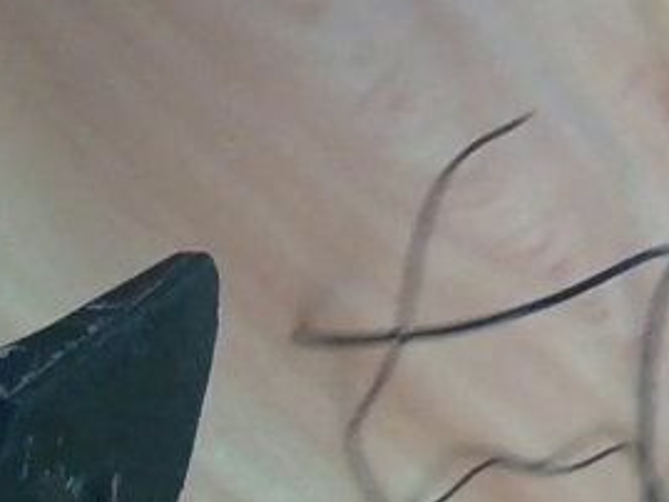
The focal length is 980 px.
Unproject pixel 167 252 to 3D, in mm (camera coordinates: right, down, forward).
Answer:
(-40, 0, 248)

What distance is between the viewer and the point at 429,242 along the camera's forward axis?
0.935ft

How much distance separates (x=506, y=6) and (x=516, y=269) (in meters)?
0.083

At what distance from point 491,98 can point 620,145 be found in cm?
5.8

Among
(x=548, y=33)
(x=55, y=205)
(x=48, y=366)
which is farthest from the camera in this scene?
(x=548, y=33)

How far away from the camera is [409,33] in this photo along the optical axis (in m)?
0.281

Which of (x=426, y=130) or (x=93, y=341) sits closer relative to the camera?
(x=93, y=341)

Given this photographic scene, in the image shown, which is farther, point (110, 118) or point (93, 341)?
point (110, 118)

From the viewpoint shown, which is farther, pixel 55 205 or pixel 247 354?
pixel 247 354

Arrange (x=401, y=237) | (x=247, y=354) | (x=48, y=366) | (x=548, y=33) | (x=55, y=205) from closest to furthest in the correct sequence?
(x=48, y=366)
(x=55, y=205)
(x=247, y=354)
(x=401, y=237)
(x=548, y=33)

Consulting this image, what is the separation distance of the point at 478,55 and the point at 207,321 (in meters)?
0.167

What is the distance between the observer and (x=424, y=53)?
0.930ft

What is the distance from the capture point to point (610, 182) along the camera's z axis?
0.321 m

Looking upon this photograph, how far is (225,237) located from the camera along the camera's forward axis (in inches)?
10.03

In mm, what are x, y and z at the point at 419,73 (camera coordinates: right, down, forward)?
(25, -52, 283)

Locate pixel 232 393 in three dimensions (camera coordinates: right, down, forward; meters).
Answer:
(-0.025, 0.036, 0.256)

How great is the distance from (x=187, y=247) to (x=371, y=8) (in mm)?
86

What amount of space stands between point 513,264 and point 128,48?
0.133 meters

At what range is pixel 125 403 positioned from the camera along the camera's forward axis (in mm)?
119

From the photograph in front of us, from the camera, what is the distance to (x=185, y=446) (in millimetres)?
145

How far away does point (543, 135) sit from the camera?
306mm

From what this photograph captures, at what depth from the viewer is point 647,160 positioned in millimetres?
330

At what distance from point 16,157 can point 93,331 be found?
12.6 cm
